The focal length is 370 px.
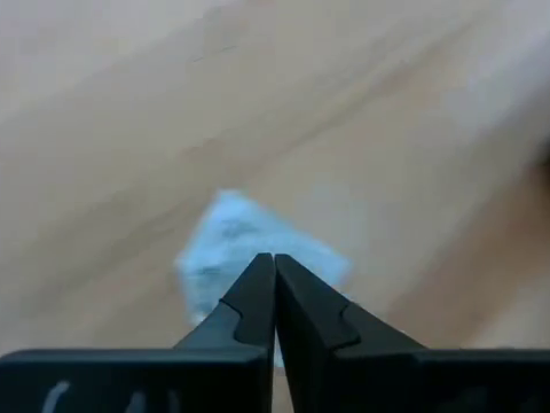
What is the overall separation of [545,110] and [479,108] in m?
0.03

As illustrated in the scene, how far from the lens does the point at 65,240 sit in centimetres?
11.5

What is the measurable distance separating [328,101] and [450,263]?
3.10 inches

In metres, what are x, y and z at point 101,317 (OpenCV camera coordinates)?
(-0.056, 0.036, 0.115)

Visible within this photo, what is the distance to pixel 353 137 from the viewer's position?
0.486 feet

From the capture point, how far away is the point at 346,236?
14.0 cm

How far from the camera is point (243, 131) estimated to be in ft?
0.45

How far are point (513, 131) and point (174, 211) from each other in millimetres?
147

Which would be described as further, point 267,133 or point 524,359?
point 267,133

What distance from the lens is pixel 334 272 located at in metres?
0.14

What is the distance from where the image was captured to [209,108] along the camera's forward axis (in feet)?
0.44

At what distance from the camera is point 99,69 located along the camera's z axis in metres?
0.13

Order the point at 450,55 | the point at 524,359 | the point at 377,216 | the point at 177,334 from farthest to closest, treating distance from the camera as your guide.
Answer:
the point at 450,55, the point at 377,216, the point at 177,334, the point at 524,359

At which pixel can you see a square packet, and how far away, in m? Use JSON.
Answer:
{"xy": [232, 239], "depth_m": 0.130}

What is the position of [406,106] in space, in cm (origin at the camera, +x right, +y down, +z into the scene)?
(5.3, -4.1, 15.7)

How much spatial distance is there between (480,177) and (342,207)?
63 mm

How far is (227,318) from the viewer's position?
0.218 feet

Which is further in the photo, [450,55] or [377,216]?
[450,55]
